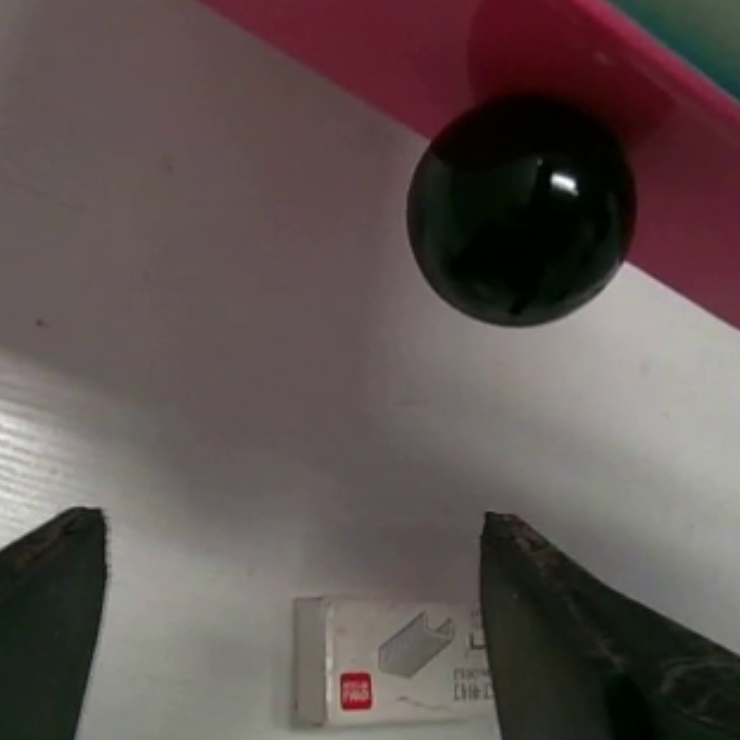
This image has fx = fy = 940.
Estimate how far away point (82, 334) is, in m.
0.213
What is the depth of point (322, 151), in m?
0.253
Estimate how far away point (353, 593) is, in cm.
23.8
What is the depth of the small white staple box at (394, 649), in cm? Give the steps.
Physical size: about 2.8 cm
Edge pixels: (394, 603), (394, 722)
Size in pixels = 722 - 603 = 119 px
Distance from the camera = focal length * physical size / size in pixels = 940 * 2.8 / 119 = 22.1 cm
